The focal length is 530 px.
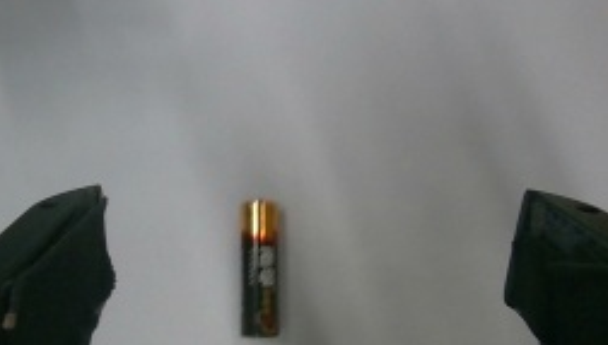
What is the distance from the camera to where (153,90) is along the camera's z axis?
0.702 ft

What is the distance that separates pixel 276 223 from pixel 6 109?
121 millimetres

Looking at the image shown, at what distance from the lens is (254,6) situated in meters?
0.23

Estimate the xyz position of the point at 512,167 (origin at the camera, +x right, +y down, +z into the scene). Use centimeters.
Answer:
(8.3, -0.2, 22.0)

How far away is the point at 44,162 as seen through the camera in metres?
0.20

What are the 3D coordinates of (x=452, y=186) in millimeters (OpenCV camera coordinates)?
(58, 6, 216)

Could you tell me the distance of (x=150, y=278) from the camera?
0.643 feet

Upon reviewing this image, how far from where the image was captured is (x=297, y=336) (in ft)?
0.65

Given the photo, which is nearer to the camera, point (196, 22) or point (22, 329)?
point (22, 329)

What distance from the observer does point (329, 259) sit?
20.5 cm

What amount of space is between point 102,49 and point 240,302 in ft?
0.39

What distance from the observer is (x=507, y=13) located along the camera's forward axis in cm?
23.5

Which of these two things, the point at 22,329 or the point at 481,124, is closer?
the point at 22,329

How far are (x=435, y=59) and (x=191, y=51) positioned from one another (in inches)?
4.03

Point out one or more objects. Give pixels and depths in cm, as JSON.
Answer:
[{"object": "battery", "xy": [261, 269], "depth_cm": 18.7}]

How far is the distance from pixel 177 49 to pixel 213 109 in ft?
0.10

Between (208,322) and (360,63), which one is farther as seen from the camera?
(360,63)

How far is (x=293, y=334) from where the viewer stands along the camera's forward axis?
0.20 metres
